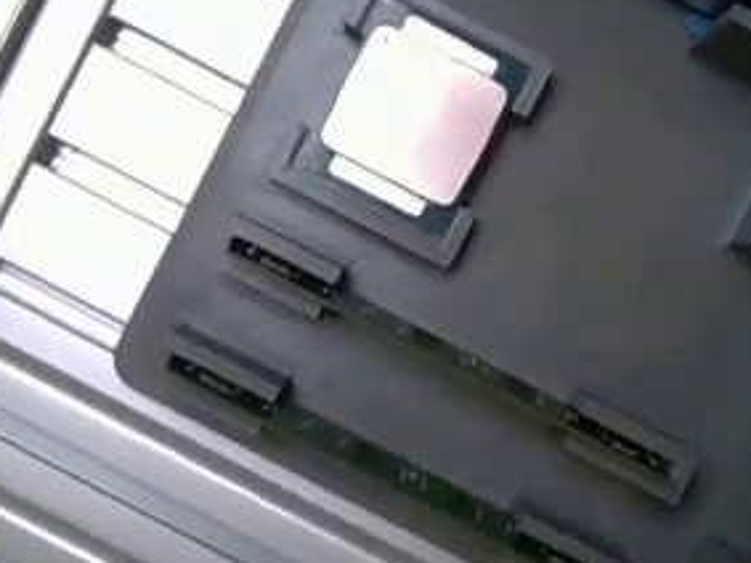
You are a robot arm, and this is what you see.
1. Before the grasp: does the square silver processor @ (415, 118) fit within a 9.8 cm grip aperture? Answer in JSON.
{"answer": true}
2. Depth estimate for the square silver processor @ (415, 118), please. I need it in centimetres. Answer in JSON.
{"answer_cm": 28.7}
